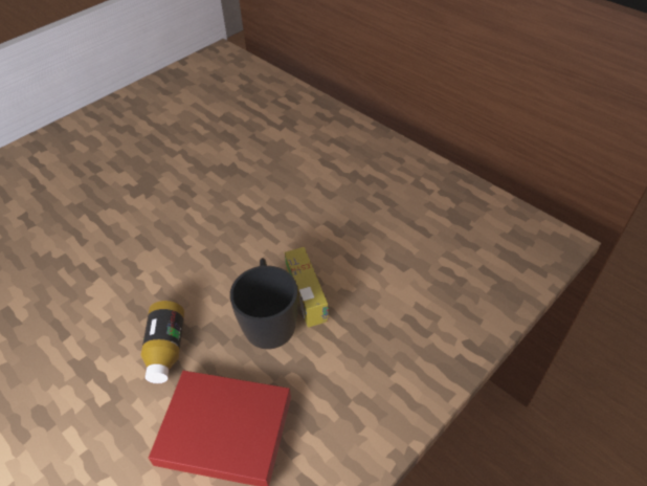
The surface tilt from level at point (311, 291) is 0°.
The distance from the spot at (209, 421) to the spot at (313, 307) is 21.6cm.
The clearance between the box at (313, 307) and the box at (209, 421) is 11.7cm.
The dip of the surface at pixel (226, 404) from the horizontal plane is 0°.
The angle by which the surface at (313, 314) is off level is 90°.
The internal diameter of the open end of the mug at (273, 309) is 8.9cm.
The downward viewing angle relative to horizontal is 49°.
